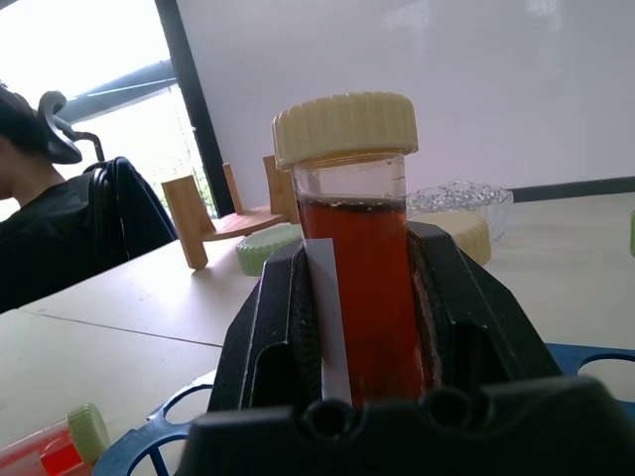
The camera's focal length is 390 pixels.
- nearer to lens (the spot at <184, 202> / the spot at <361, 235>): spot at <361, 235>
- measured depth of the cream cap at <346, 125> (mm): 78
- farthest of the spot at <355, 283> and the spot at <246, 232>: spot at <246, 232>
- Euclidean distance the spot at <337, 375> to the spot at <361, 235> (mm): 32
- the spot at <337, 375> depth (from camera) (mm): 87
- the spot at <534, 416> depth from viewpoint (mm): 50
